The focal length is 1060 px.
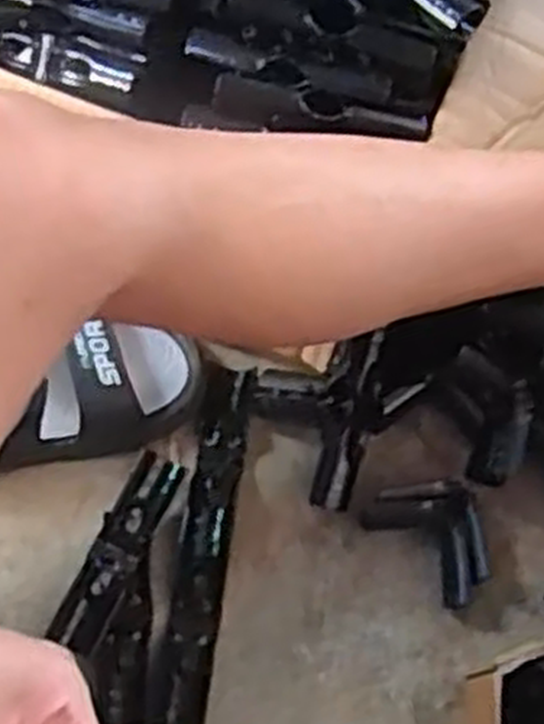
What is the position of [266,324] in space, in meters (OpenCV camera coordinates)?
(-0.003, -0.021, 0.571)

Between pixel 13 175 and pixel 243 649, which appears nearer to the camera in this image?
pixel 13 175

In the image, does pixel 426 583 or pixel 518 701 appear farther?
pixel 426 583

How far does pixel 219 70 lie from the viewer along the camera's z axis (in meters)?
0.646

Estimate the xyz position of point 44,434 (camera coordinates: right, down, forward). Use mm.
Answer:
(-147, 46, 690)

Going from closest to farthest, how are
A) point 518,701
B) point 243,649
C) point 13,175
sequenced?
1. point 13,175
2. point 518,701
3. point 243,649

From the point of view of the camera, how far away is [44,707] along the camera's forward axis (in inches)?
15.92

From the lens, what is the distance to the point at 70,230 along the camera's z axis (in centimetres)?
47.1

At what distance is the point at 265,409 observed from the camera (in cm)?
71.2

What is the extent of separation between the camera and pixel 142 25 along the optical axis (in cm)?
64.6

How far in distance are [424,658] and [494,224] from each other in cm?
27.9

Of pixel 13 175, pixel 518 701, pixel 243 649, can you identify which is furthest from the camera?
pixel 243 649

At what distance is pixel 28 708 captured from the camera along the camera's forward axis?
40.2cm

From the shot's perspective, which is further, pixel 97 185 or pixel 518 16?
pixel 518 16

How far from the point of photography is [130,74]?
0.652 meters

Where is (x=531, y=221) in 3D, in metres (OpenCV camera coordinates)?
(0.146, -0.079, 0.587)

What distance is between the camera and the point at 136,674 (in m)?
0.665

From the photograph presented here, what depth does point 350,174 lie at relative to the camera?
55.4cm

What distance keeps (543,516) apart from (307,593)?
0.541 ft

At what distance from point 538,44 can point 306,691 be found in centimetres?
44.0

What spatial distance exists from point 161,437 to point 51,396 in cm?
7.7

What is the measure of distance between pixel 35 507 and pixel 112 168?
29.1 centimetres

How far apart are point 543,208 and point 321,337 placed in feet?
0.474
